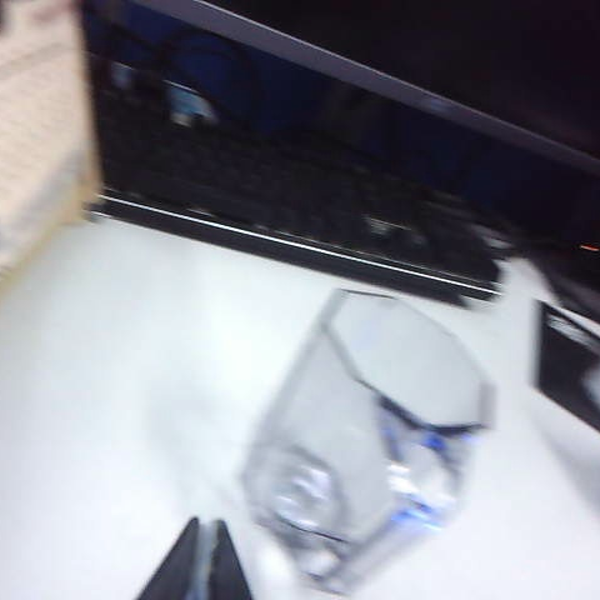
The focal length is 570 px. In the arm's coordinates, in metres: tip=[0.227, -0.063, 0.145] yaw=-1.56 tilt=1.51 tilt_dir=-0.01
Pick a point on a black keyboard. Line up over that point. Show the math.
Black keyboard: at (291, 203)
Going straight down, the gripper lands: below the image
Offset right in the image ~ 0.064 m
Offset up in the image ~ 0.376 m
Image right, in the arm's axes = (cos(yaw), sin(yaw)) = (cos(-1.56), sin(-1.56)) = (0.011, -1.000)
Image up, in the arm's axes = (-sin(yaw), cos(yaw)) = (1.000, 0.011)
Move = offset right * image right + offset up * image up = 0.064 * (0.011, -1.000) + 0.376 * (1.000, 0.011) = (0.377, -0.060) m
New position = tip + move = (0.227, -0.063) + (0.377, -0.060) = (0.604, -0.123) m
Length of the move = sqrt(0.377**2 + (-0.060)**2) = 0.382 m
Lined up to begin with (within 0.02 m)? 0.382 >= 0.02, so no
